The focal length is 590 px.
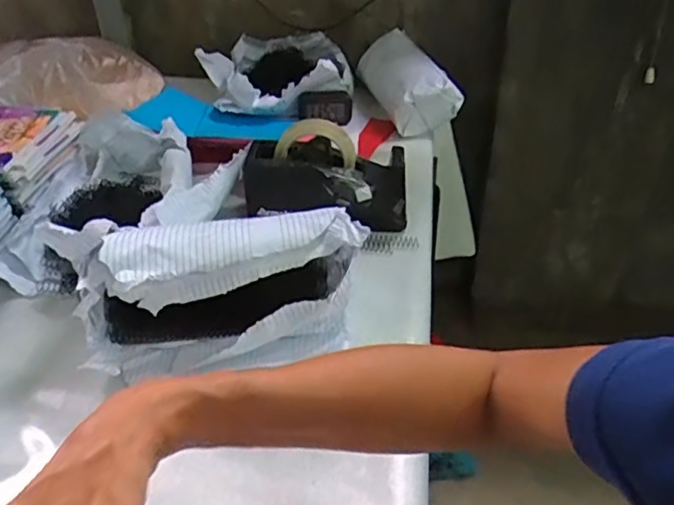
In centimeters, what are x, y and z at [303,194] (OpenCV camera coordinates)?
(-4.2, -7.2, 73.6)

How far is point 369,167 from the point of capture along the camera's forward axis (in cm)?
75.1

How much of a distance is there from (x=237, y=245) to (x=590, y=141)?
88.2 cm

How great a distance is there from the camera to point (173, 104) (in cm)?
102.1

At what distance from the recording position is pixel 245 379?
1.024 feet

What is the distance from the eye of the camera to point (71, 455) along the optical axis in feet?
0.865

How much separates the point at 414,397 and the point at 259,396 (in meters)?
0.094

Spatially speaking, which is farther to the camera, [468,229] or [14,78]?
[468,229]

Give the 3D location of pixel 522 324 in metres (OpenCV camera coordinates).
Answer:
(0.462, 0.179, 1.469)

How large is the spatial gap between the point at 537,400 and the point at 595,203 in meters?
1.088

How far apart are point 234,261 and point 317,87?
537 mm

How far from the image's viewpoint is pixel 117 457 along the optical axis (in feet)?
0.867

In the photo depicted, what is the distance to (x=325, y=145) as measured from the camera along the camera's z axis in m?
0.741

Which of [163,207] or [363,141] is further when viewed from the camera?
[363,141]

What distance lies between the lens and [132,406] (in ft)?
0.914

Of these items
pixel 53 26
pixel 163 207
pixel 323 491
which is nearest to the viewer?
pixel 323 491

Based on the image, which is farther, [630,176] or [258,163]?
[630,176]

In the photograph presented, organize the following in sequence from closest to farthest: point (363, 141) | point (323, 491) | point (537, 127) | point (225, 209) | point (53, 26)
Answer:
point (323, 491)
point (225, 209)
point (363, 141)
point (537, 127)
point (53, 26)

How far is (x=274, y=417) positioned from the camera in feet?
1.045

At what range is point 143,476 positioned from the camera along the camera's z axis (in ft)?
0.877

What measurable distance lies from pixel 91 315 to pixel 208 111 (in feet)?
1.733

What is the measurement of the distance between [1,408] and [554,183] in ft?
3.619

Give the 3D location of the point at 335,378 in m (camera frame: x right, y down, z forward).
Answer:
(-0.001, 0.072, 0.335)
